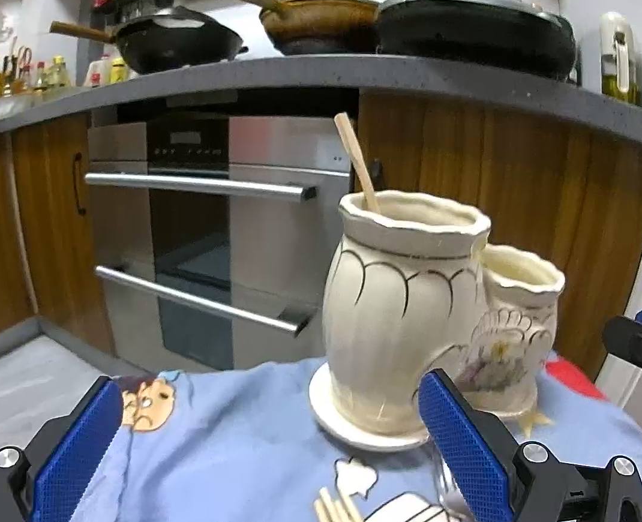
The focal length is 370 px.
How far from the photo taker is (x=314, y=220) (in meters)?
0.543

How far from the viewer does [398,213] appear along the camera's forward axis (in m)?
0.233

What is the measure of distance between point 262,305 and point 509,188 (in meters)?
0.434

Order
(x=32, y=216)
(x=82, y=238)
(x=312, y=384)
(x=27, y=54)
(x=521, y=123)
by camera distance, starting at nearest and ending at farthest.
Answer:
(x=312, y=384)
(x=521, y=123)
(x=82, y=238)
(x=32, y=216)
(x=27, y=54)

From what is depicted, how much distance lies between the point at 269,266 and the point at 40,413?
2.632 ft

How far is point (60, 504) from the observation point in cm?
5.3

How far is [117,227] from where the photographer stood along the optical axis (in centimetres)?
70.8

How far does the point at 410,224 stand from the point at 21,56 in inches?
66.64

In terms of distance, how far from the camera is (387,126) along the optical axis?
18.27 inches

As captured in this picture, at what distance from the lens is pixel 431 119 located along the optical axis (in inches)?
17.31

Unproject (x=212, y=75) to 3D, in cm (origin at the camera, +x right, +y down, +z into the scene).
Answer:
(-15.7, -28.5, 49.4)

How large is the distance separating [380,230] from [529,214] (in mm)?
359

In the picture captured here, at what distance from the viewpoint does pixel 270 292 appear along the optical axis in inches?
24.20

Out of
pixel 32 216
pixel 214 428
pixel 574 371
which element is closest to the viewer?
pixel 214 428

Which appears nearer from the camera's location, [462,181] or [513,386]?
[513,386]

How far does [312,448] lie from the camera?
0.711 feet

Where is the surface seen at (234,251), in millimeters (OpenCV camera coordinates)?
(-146, -16, 614)

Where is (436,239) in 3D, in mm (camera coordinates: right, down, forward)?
(54, -10, 165)

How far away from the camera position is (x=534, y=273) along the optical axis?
24.6cm

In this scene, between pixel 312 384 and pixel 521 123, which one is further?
pixel 521 123

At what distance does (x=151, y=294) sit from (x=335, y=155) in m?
0.496

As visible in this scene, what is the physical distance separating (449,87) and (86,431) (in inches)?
18.26

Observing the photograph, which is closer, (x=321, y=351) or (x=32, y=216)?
(x=321, y=351)
